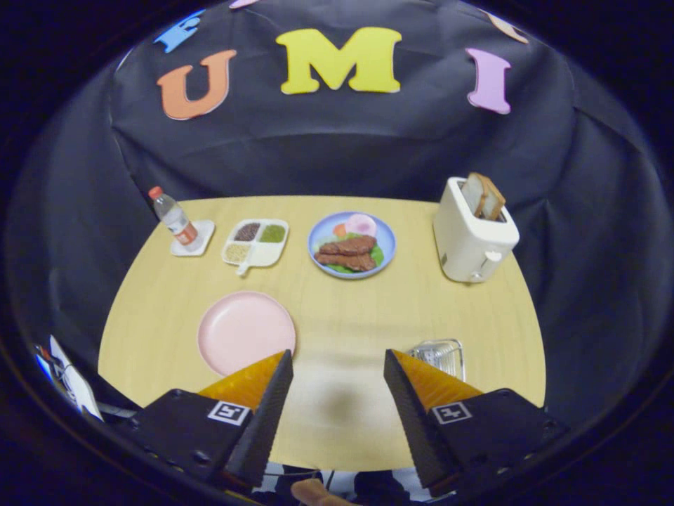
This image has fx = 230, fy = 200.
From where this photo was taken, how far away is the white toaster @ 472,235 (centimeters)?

34.8

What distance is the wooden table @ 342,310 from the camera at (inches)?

16.8

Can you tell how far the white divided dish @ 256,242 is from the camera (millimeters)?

540

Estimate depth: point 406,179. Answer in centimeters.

70.7

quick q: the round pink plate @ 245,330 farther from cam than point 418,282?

no

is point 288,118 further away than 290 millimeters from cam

yes

